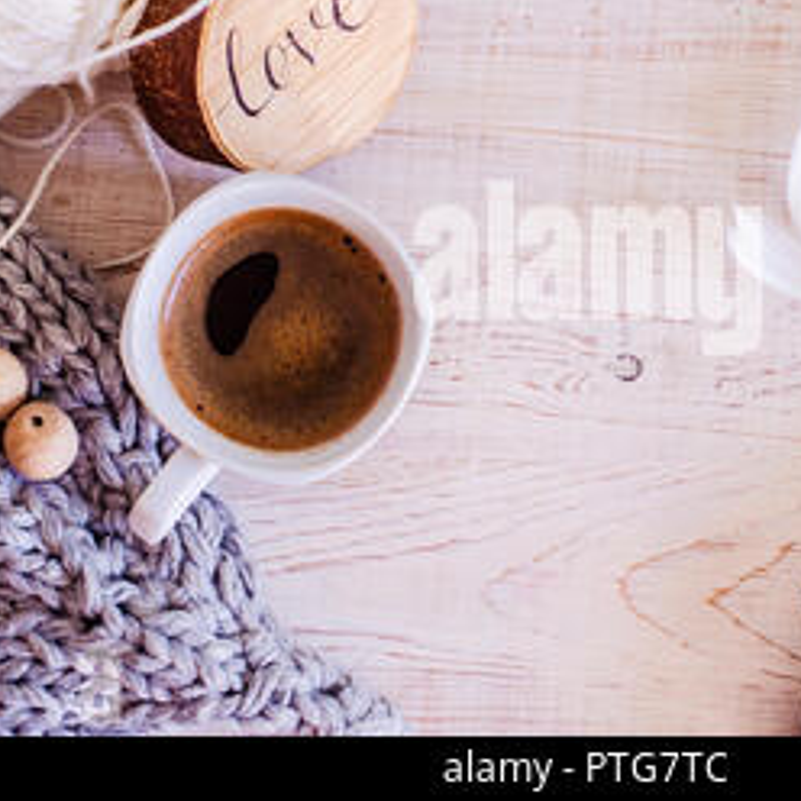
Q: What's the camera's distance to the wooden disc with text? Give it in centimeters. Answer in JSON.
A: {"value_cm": 60.5}
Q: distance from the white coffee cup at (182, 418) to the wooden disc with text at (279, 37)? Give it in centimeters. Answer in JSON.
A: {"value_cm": 10.9}
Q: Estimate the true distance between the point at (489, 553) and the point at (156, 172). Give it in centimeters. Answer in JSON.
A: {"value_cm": 15.0}
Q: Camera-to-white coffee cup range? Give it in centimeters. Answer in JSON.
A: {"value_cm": 60.6}
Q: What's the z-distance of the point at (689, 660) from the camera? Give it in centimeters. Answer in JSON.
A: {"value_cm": 65.0}
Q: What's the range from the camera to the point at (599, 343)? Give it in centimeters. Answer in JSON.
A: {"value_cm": 65.3}
